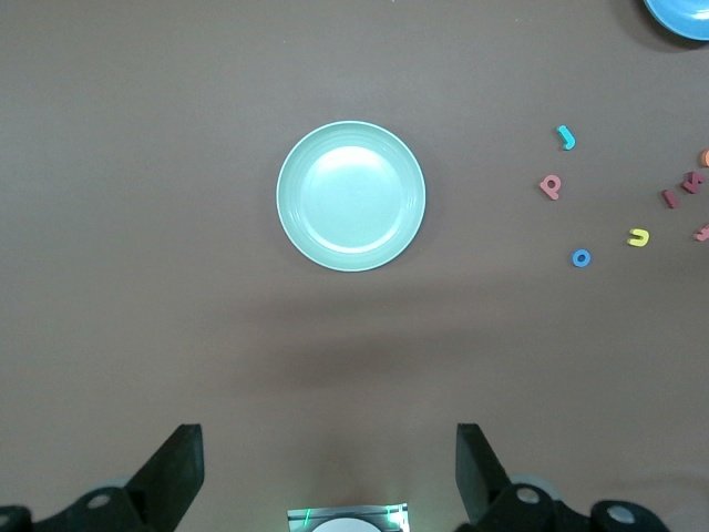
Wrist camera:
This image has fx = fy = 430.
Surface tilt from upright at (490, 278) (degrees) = 90
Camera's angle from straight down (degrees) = 10
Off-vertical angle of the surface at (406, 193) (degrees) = 67
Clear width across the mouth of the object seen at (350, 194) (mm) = 183
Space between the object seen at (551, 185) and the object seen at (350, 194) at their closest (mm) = 161
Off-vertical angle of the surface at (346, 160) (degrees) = 88
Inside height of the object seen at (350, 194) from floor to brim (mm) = 16
